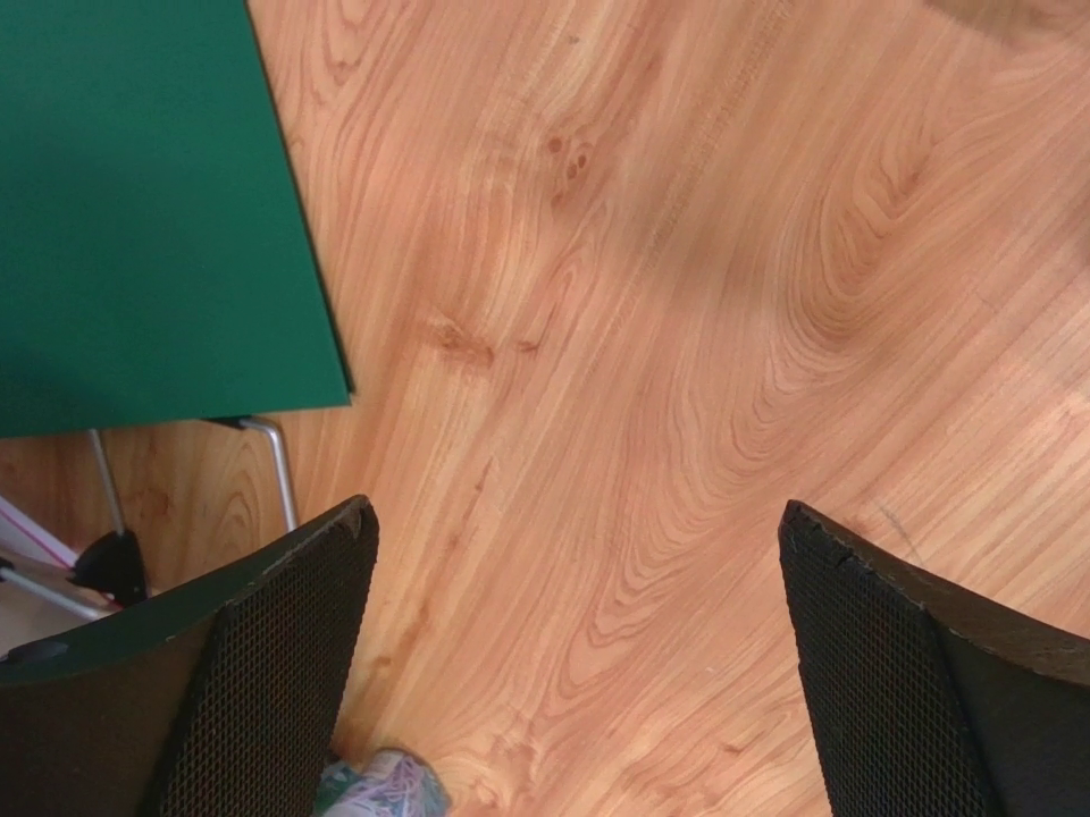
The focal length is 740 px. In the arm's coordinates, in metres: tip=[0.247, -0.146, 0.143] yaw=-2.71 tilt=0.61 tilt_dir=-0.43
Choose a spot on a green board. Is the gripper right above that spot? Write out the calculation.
Green board: pixel (83, 285)
Going straight down, the gripper lands at: (736, 327)
Offset right in the picture ≈ -0.294 m
Offset up in the picture ≈ -0.008 m (measured in the arm's xy plane; from this camera angle, the point appears above the landing spot)
Picture right, in the arm's axes = (cos(yaw), sin(yaw)) = (cos(-2.71), sin(-2.71)) = (-0.908, -0.418)
Picture up, in the arm's axes = (-sin(yaw), cos(yaw)) = (0.418, -0.908)
Move = offset right * picture right + offset up * picture up = -0.294 * (-0.908, -0.418) + (-0.008) * (0.418, -0.908) = (0.264, 0.130) m
Target = tip + move = (0.247, -0.146) + (0.264, 0.130) = (0.511, -0.016) m
Length of the move = sqrt(0.264^2 + 0.130^2) = 0.294 m
Lined up (within 0.02 m)? 0.294 >= 0.02, so no
